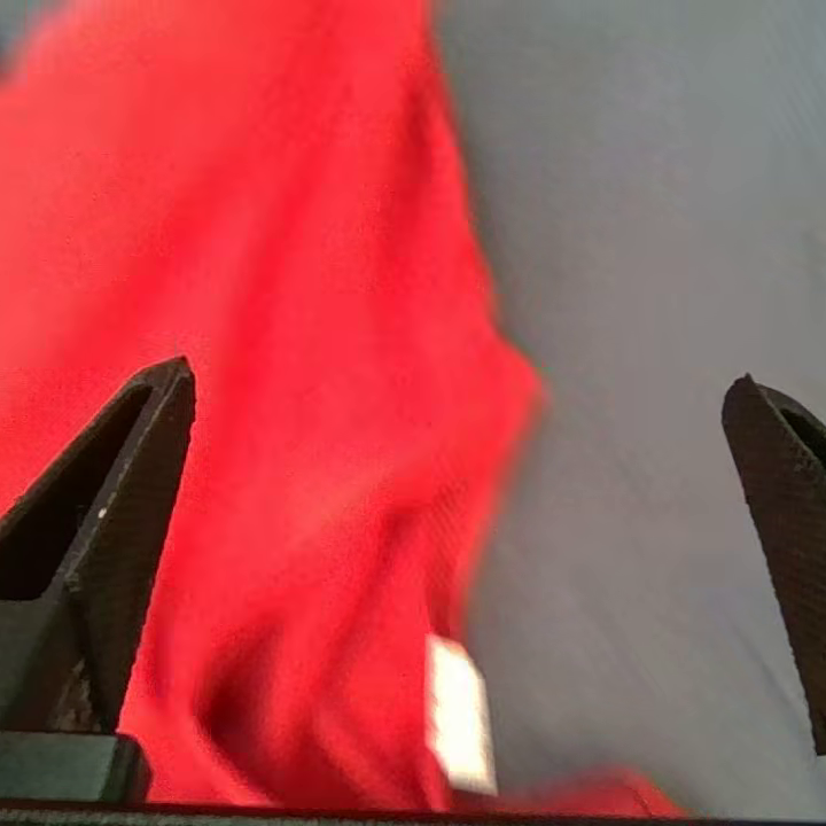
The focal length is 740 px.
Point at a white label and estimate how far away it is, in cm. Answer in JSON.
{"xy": [458, 712], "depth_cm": 23.0}
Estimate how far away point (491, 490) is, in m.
0.231
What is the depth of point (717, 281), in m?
0.228
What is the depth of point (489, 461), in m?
0.228
